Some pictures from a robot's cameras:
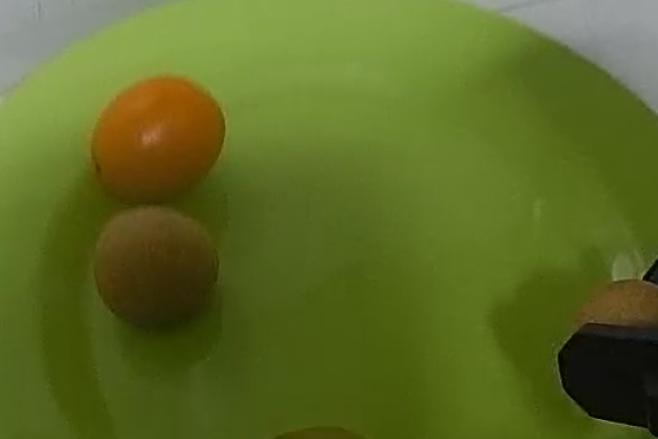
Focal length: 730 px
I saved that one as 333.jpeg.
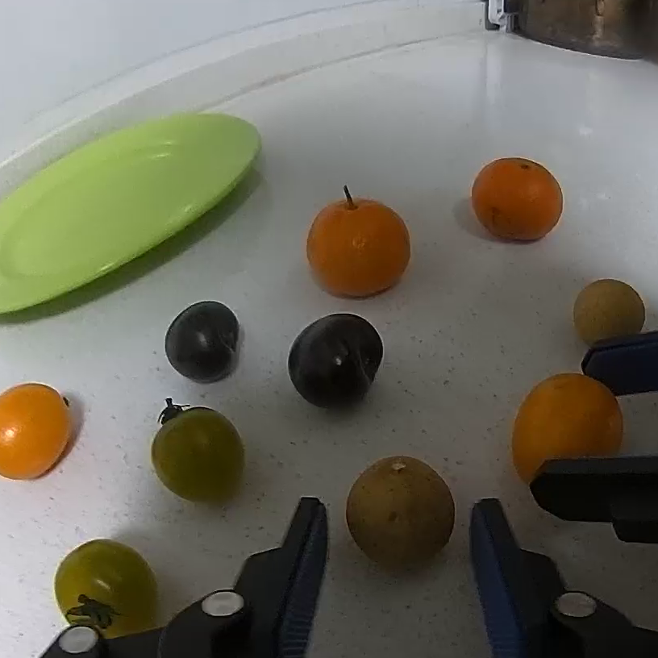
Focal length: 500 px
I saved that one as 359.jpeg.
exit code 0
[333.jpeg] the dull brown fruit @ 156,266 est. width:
1 in
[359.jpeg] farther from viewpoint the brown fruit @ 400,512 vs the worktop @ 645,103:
The worktop
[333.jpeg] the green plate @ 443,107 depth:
8 in
